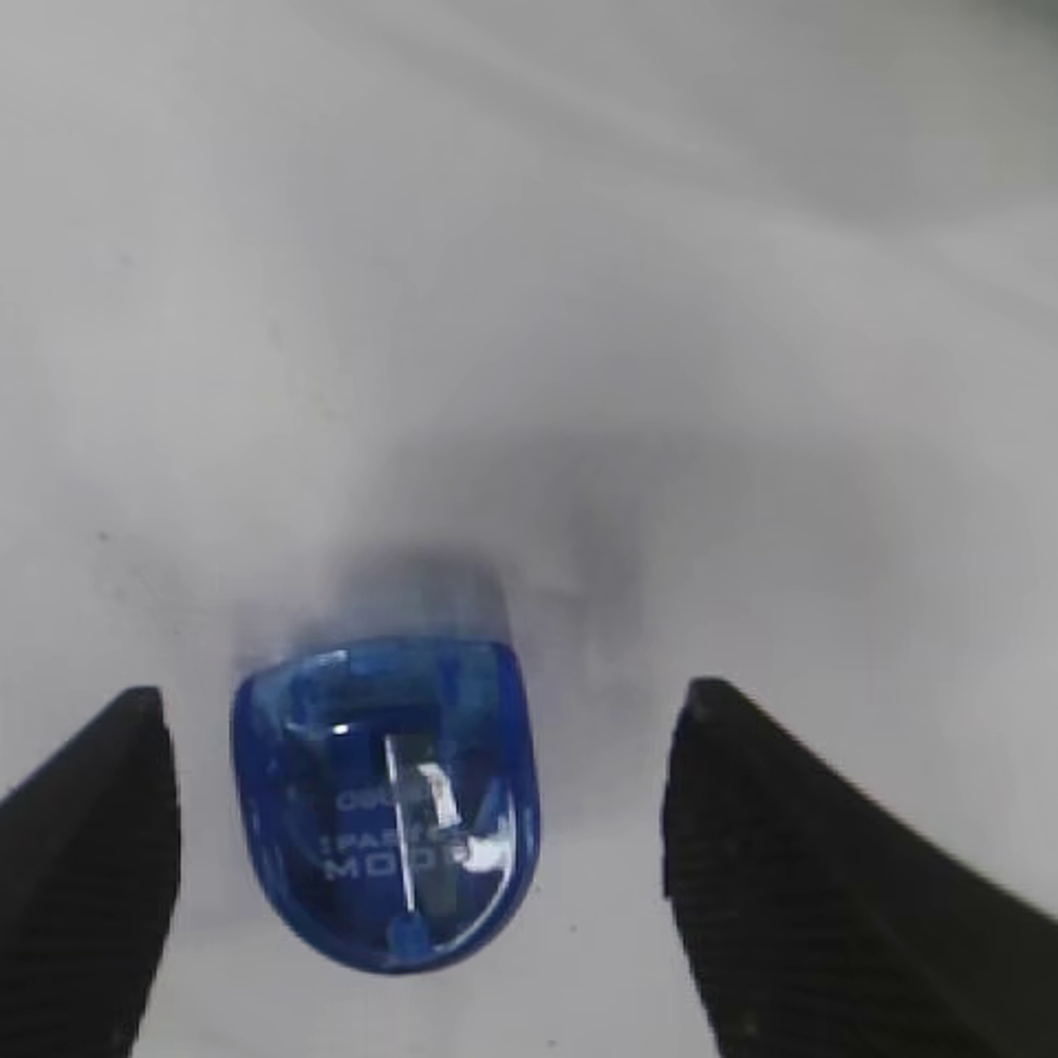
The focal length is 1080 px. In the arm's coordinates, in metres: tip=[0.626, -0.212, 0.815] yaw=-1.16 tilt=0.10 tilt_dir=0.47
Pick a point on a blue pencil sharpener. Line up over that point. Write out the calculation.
Blue pencil sharpener: pixel (389, 787)
Where the gripper would land: (414, 675)
Offset right in the picture ≈ -0.003 m
Offset up in the picture ≈ -0.012 m
Picture right, in the arm's axes = (cos(yaw), sin(yaw)) = (cos(-1.16), sin(-1.16)) = (0.399, -0.917)
Picture up, in the arm's axes = (-sin(yaw), cos(yaw)) = (0.917, 0.399)
Move = offset right * picture right + offset up * picture up = -0.003 * (0.399, -0.917) + (-0.012) * (0.917, 0.399) = (-0.012, -0.002) m
Goal = tip + move = (0.626, -0.212) + (-0.012, -0.002) = (0.614, -0.214) m
Length of the move = sqrt((-0.012)^2 + (-0.002)^2) = 0.012 m
Lined up already (within 0.02 m)? 0.012 < 0.02, so yes
